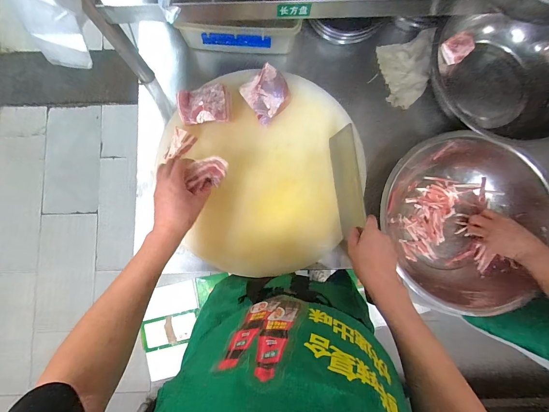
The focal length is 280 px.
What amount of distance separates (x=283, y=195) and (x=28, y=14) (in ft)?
1.668

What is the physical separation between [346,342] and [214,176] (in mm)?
340

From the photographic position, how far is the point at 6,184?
143.7cm

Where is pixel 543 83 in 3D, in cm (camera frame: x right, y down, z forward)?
(64.3, -29.2, 66.0)

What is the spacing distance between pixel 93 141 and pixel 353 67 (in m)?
1.425

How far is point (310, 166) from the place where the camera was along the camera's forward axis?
0.608 m

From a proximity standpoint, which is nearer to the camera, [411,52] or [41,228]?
[411,52]

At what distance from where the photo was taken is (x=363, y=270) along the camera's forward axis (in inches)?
18.33

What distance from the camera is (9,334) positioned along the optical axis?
1457 millimetres

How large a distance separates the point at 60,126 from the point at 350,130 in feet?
5.477

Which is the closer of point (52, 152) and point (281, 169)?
point (281, 169)

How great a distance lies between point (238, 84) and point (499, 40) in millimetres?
658

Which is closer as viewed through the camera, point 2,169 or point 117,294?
point 117,294

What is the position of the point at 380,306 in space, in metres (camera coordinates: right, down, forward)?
(0.165, 0.157, 0.432)

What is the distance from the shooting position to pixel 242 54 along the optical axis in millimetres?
699

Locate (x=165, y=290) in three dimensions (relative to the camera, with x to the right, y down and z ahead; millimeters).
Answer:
(-568, 442, 1437)

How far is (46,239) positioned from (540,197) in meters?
2.014

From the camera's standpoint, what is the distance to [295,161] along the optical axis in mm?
610

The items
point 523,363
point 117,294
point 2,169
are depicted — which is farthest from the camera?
point 2,169

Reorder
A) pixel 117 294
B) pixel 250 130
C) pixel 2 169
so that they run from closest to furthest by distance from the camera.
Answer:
pixel 117 294 → pixel 250 130 → pixel 2 169

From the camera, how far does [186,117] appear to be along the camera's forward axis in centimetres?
59.9

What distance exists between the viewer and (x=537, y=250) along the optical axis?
0.561 meters

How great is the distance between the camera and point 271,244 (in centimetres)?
60.8
